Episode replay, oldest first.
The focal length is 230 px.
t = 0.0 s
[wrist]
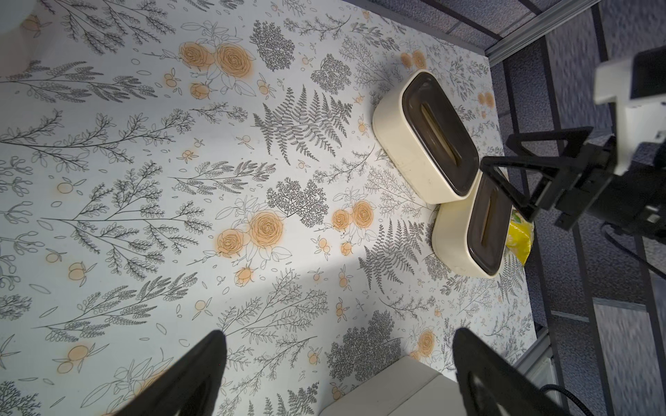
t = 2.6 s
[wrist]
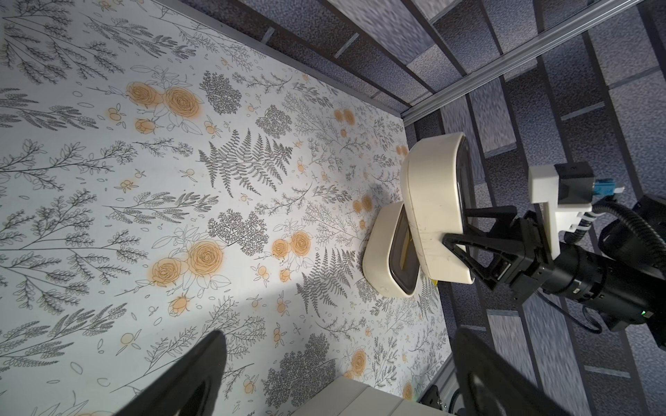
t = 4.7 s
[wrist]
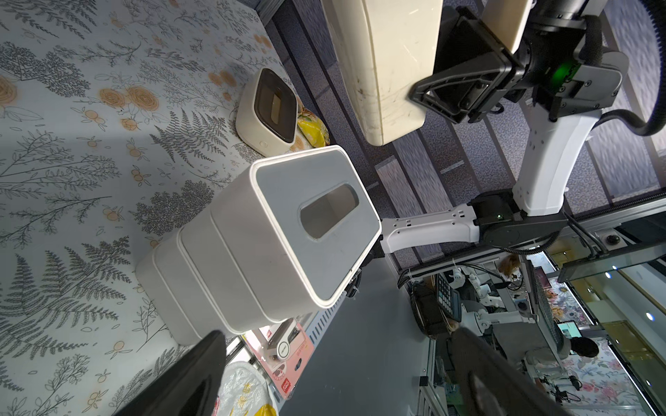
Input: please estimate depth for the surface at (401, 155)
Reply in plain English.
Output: Relative to the camera, the surface at (401, 155) sits at a depth of 77.9 cm.
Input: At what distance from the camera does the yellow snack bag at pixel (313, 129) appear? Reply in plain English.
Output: In this image, the depth of the yellow snack bag at pixel (313, 129) is roughly 68.2 cm.
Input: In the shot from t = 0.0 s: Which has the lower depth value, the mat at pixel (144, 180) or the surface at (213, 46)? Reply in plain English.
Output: Of the mat at pixel (144, 180) and the surface at (213, 46), the shallower in depth is the mat at pixel (144, 180).
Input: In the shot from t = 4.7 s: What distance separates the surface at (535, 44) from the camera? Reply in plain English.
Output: From the look of it, the surface at (535, 44) is 25.7 cm from the camera.
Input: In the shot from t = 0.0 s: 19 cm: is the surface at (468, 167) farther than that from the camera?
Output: Yes
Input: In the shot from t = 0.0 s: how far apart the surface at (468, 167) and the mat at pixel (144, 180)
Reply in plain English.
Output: The 3D distance between the surface at (468, 167) and the mat at pixel (144, 180) comes to 44.3 cm.
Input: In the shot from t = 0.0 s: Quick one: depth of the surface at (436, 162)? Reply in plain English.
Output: Looking through the camera, the surface at (436, 162) is about 35.1 cm away.
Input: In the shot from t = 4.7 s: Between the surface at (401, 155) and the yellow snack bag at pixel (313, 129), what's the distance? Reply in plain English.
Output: The real-world distance between the surface at (401, 155) and the yellow snack bag at pixel (313, 129) is approximately 30.5 cm.
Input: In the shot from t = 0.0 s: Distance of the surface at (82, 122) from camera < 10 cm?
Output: No
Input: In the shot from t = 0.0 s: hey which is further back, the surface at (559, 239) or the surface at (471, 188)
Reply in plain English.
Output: As for the surface at (559, 239) and the surface at (471, 188), the farther away is the surface at (559, 239).
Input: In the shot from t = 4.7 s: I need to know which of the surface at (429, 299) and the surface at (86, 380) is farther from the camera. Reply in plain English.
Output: Of the surface at (429, 299) and the surface at (86, 380), the one sitting further away is the surface at (429, 299).
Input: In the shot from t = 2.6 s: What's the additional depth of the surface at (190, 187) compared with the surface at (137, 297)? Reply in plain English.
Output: Subtracting the depth of the surface at (137, 297) from that of the surface at (190, 187) gives 5.6 cm.
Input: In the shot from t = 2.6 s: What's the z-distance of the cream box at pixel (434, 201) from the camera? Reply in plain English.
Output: Seen from the camera, the cream box at pixel (434, 201) lies at a depth of 29.2 cm.
